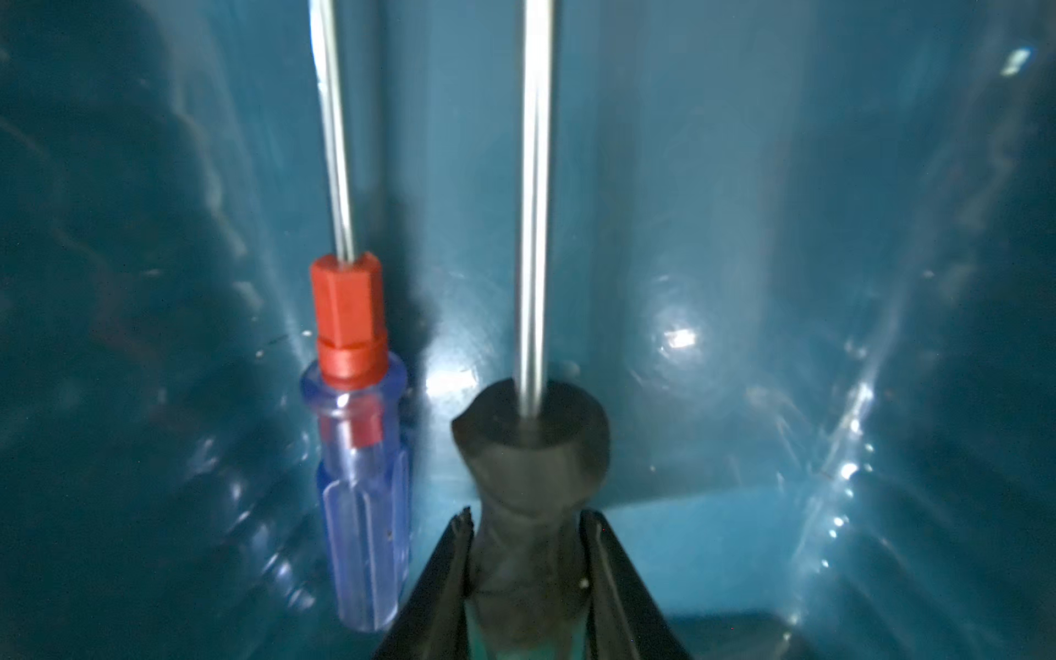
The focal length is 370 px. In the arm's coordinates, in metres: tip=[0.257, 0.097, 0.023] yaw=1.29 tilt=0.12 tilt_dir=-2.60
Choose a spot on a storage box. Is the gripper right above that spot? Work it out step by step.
Storage box: at (799, 286)
Where the gripper would land: (528, 497)
Error right in the image ≈ 0.055 m
Error up in the image ≈ 0.061 m
Image right, in the arm's axes = (cos(yaw), sin(yaw)) = (cos(1.29), sin(1.29)) = (0.277, 0.961)
Image up, in the arm's axes = (-sin(yaw), cos(yaw)) = (-0.961, 0.277)
Move = error right × image right + error up × image up = 0.055 × (0.277, 0.961) + 0.061 × (-0.961, 0.277) = (-0.043, 0.070) m
Goal = tip + move = (0.257, 0.097) + (-0.043, 0.070) = (0.214, 0.167) m
Distance to move = √((-0.043)² + 0.070²) = 0.082 m
Lined up (within 0.02 m)? 0.082 ≥ 0.02, so no
